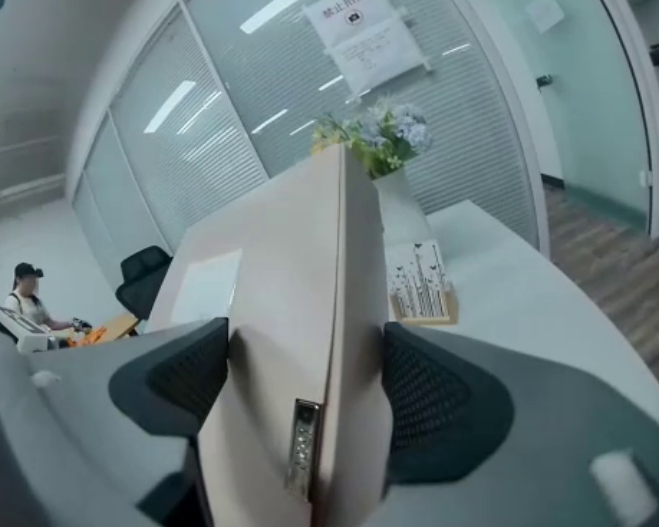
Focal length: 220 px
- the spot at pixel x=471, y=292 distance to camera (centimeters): 34.4
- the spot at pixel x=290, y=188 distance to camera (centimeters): 10.7
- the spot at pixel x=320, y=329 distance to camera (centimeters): 7.5
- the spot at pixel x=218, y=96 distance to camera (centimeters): 76.2
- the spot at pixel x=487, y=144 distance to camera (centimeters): 65.5
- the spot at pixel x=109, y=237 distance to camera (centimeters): 171.3
